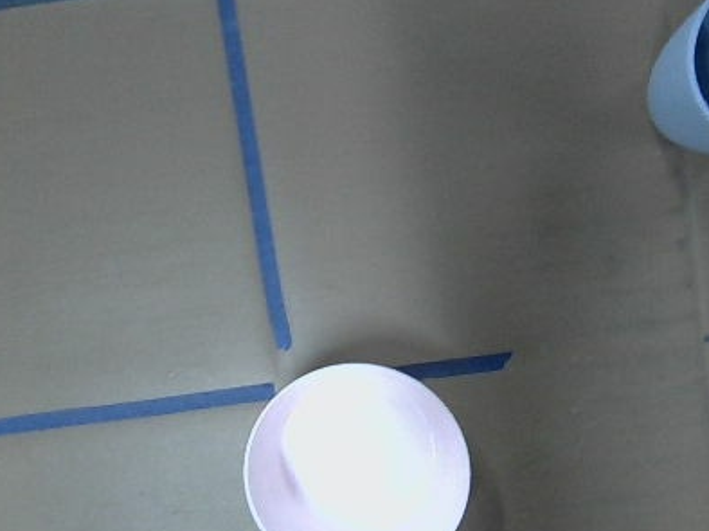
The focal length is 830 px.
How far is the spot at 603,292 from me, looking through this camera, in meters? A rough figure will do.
0.47 metres
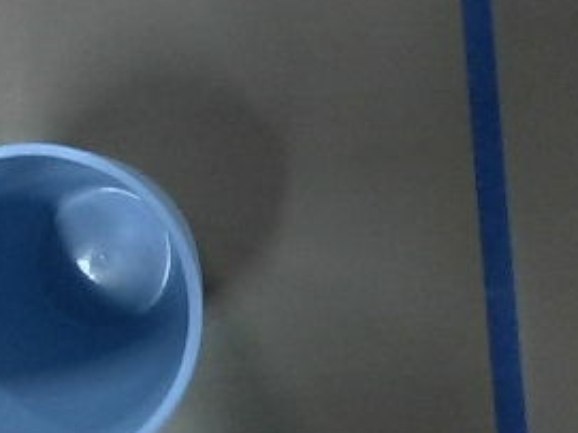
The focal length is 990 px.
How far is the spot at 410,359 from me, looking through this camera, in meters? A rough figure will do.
0.32 metres
